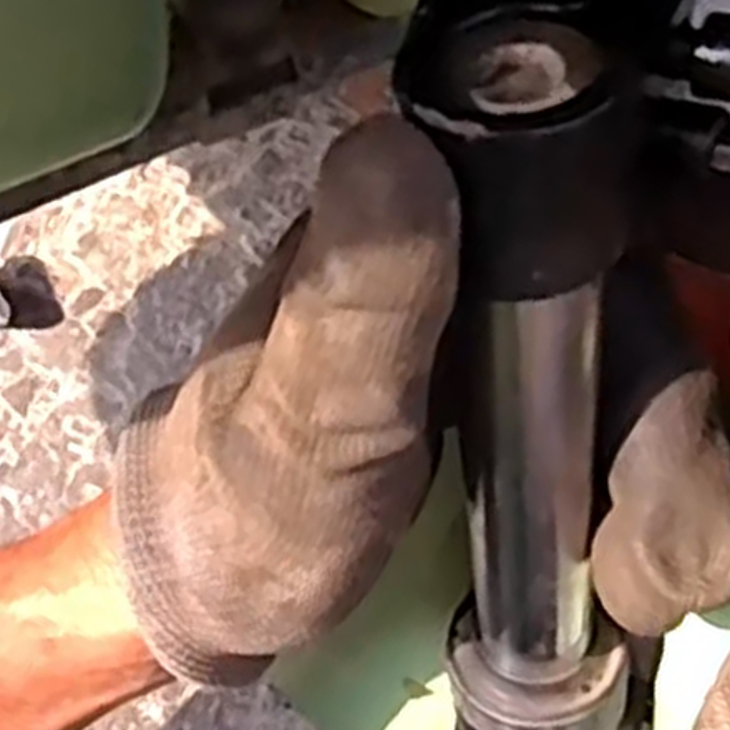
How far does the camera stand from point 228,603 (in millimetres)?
227

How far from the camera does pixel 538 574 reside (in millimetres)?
263

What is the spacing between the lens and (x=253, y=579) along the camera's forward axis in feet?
0.725

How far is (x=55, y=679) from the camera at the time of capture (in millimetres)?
268

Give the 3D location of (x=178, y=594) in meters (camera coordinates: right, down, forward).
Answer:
(-0.036, 0.044, 0.236)

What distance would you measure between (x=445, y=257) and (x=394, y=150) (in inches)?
0.70

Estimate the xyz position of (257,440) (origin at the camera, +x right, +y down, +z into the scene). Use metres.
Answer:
(-0.018, 0.013, 0.207)

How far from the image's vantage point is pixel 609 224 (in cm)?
19.1

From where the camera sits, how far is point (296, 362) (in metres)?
0.198

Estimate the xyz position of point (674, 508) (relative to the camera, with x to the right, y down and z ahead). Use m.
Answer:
(0.058, 0.028, 0.242)

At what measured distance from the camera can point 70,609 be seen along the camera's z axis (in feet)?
0.841

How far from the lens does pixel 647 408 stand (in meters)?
0.240

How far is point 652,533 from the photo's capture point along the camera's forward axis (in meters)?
0.243
